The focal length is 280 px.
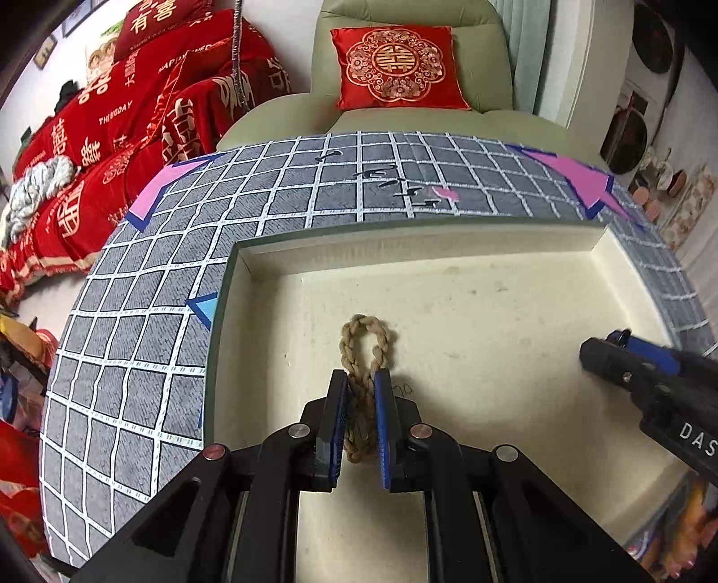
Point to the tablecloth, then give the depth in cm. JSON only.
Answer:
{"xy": [134, 359], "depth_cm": 14.2}

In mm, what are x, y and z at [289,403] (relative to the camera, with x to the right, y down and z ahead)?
(-36, 48, 128)

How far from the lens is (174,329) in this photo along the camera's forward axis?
15.6 cm

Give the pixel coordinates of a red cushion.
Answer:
(397,67)

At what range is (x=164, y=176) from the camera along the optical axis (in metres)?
0.289

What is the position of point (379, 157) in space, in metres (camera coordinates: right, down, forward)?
(0.018, -0.158, 0.262)

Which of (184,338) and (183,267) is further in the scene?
(183,267)

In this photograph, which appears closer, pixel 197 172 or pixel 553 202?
pixel 553 202

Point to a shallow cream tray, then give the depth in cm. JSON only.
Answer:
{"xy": [448, 278], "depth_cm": 16.8}

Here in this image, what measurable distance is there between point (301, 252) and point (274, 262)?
18 millimetres

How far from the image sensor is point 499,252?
0.177 metres

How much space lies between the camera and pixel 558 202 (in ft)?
0.749

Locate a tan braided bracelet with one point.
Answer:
(365, 334)

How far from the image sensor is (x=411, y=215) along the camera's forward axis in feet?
0.680

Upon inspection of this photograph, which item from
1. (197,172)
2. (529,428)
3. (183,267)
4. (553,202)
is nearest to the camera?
(529,428)

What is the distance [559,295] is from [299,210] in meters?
0.211

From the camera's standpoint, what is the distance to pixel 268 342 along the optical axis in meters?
0.147

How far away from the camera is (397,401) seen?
99 mm

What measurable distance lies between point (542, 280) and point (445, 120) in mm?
652

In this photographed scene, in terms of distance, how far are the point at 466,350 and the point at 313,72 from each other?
1.143 m

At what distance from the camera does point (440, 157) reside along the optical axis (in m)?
0.265
